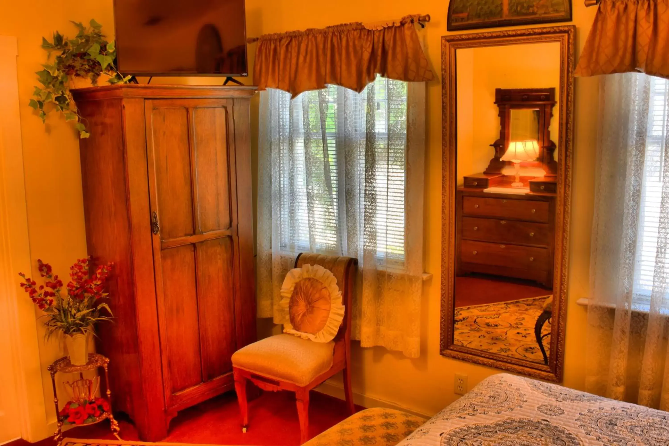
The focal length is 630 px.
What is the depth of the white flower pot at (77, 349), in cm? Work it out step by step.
Edges: (76, 333), (76, 366)
Physical size ≈ 16.1 cm
Size in pixels = 366 − 333 = 33 px
Depth = focal length × physical size ÷ size in pixels = 630 × 16.1 ÷ 33 = 307.4 cm
